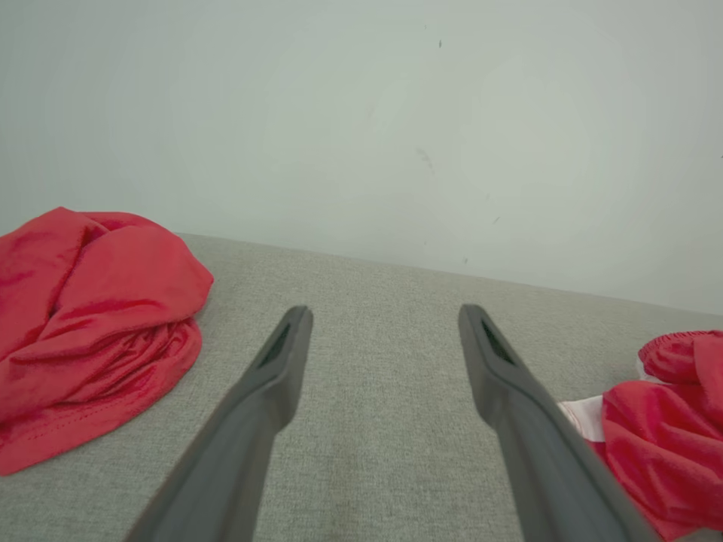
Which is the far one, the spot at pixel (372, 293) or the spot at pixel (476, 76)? the spot at pixel (476, 76)
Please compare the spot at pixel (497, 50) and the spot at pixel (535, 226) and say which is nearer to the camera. the spot at pixel (497, 50)
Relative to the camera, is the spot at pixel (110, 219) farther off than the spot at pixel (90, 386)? yes
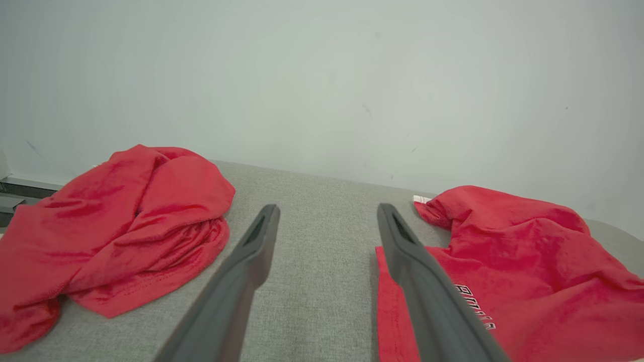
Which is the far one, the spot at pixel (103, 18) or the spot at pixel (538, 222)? the spot at pixel (103, 18)
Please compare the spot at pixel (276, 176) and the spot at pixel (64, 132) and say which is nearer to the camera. the spot at pixel (276, 176)
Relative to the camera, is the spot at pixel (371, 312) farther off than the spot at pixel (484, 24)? no
